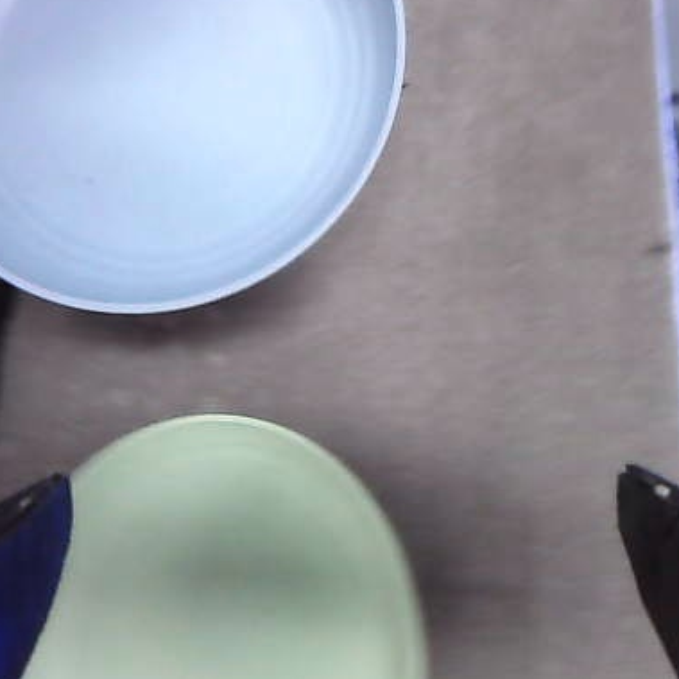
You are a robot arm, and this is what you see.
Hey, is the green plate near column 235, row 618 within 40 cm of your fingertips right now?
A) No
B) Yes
B

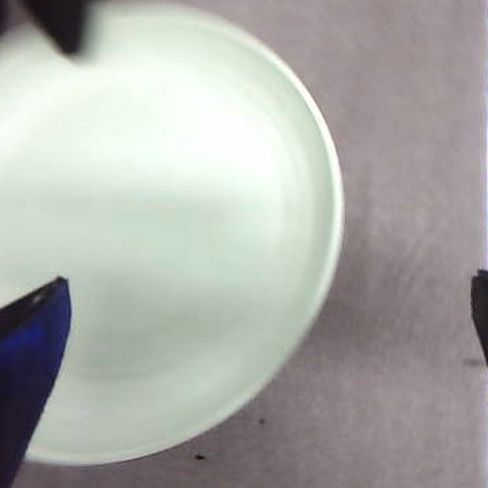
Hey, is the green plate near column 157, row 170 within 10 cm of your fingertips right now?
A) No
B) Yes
A

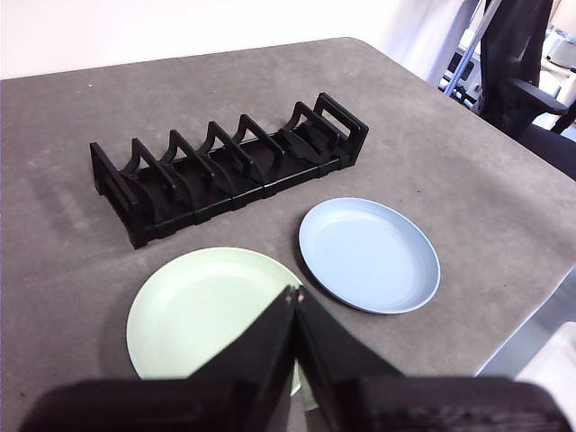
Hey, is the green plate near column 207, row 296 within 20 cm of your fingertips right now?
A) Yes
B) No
B

